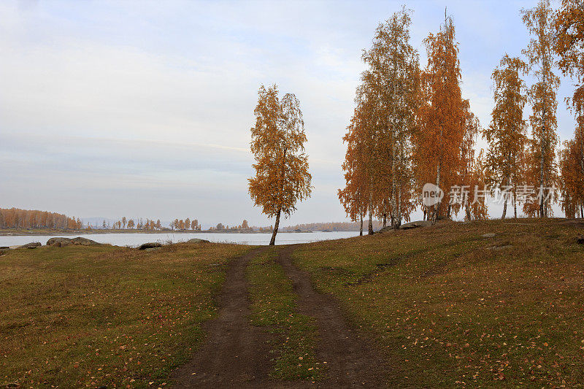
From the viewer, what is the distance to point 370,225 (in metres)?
50.6

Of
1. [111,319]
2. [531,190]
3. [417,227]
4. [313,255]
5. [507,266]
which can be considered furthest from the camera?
[531,190]

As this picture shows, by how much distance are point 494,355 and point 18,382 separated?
16248 mm

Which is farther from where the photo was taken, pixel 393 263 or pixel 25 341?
pixel 393 263

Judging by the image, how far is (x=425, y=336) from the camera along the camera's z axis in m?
14.7

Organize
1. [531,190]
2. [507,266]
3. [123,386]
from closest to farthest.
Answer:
1. [123,386]
2. [507,266]
3. [531,190]

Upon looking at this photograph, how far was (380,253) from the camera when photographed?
107ft

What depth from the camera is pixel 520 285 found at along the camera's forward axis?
19.6 meters

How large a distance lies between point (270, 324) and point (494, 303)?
36.2 ft

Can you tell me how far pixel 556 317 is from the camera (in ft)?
48.0

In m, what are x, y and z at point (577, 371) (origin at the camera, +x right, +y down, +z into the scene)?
(8.51, 5.26, 10.58)

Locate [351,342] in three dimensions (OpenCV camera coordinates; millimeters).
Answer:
(2464, 6139, 14719)

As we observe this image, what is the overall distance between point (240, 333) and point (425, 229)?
3005 centimetres

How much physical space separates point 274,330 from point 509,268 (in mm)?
16876

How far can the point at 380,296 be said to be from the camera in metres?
21.5

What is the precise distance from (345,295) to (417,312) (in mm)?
5497

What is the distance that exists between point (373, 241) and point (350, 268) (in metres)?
11.5

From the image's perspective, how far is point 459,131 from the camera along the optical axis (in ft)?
144

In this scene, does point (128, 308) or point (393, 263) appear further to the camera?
point (393, 263)

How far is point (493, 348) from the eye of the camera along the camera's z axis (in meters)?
13.0

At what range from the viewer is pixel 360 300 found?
21.0 m

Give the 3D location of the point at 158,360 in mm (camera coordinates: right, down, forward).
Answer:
(-5038, 6294, 13438)

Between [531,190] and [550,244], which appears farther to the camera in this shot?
[531,190]
